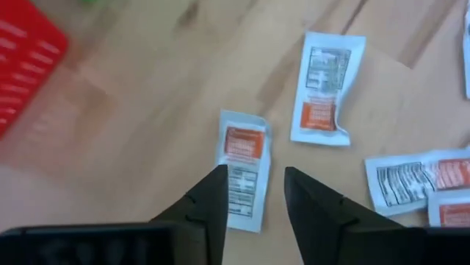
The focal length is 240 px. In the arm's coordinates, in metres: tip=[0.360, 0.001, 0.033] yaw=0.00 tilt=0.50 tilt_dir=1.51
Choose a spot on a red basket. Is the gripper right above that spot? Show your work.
Red basket: at (33, 41)
Going straight down, the gripper lands at: (254, 175)
Gap right in the image ≈ -0.113 m
Gap up in the image ≈ 0.068 m
Image right, in the arm's axes = (cos(yaw), sin(yaw)) = (cos(0.00), sin(0.00)) = (1.000, 0.000)
Image up, in the arm's axes = (-sin(yaw), cos(yaw)) = (0.000, 1.000)
Move = gap right × image right + gap up × image up = -0.113 × (1.000, 0.000) + 0.068 × (0.000, 1.000) = (-0.113, 0.068) m
New position = tip + move = (0.360, 0.001) + (-0.113, 0.068) = (0.247, 0.069) m
Length of the move = √((-0.113)² + 0.068²) = 0.132 m
Lined up (within 0.02 m)? 0.132 ≥ 0.02, so no
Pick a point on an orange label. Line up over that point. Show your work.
Orange label: at (244, 140)
Going straight down, the gripper lands at: (254, 175)
Gap right in the image ≈ -0.006 m
Gap up in the image ≈ 0.019 m
Image right, in the arm's axes = (cos(yaw), sin(yaw)) = (cos(0.00), sin(0.00)) = (1.000, 0.000)
Image up, in the arm's axes = (-sin(yaw), cos(yaw)) = (0.000, 1.000)
Move = gap right × image right + gap up × image up = -0.006 × (1.000, 0.000) + 0.019 × (0.000, 1.000) = (-0.006, 0.019) m
New position = tip + move = (0.360, 0.001) + (-0.006, 0.019) = (0.354, 0.020) m
Length of the move = √((-0.006)² + 0.019²) = 0.01992 m
Lined up to begin with (within 0.02 m)? 0.01992 < 0.02, so yes
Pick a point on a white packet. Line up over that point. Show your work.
White packet: at (333, 51)
Going straight down, the gripper lands at: (254, 175)
Gap right in the image ≈ 0.046 m
Gap up in the image ≈ 0.070 m
Image right, in the arm's axes = (cos(yaw), sin(yaw)) = (cos(0.00), sin(0.00)) = (1.000, 0.000)
Image up, in the arm's axes = (-sin(yaw), cos(yaw)) = (0.000, 1.000)
Move = gap right × image right + gap up × image up = 0.046 × (1.000, 0.000) + 0.070 × (0.000, 1.000) = (0.046, 0.070) m
New position = tip + move = (0.360, 0.001) + (0.046, 0.070) = (0.406, 0.071) m
Length of the move = √(0.046² + 0.070²) = 0.084 m
Lined up to begin with (within 0.02 m)? 0.084 ≥ 0.02, so no
